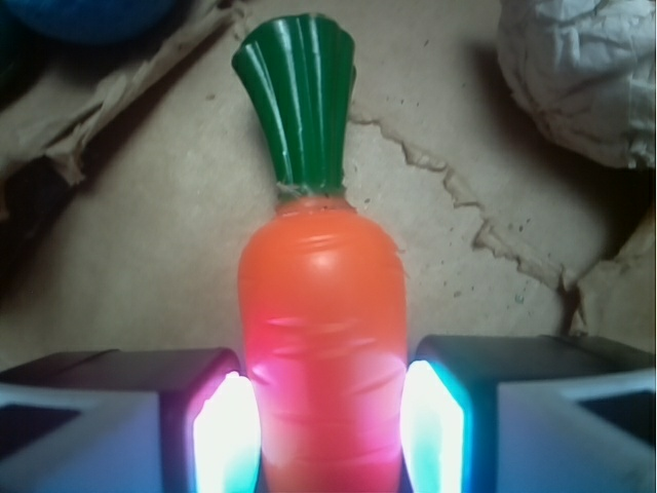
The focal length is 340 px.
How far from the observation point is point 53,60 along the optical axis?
69 millimetres

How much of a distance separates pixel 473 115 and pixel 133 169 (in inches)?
3.03

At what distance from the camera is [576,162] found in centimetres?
7.4

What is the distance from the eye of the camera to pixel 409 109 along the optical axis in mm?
76

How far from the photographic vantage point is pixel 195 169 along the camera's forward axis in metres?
0.072

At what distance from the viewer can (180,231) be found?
7.1cm

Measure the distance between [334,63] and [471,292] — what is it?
54 millimetres

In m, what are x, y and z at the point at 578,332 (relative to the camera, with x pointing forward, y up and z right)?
(0.067, -0.017, 0.056)

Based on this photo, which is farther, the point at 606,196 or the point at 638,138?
the point at 606,196

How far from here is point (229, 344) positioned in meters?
0.070

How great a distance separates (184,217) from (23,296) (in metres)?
0.040

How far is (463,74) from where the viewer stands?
7.6 centimetres

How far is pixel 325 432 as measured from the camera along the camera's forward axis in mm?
57

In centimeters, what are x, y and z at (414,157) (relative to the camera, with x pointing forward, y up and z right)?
(7.5, 2.1, 2.3)

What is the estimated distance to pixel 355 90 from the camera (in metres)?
0.076

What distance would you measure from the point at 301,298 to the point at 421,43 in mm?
66

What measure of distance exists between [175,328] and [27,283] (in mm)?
35

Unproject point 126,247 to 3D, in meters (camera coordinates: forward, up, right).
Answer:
(0.071, 0.001, -0.039)
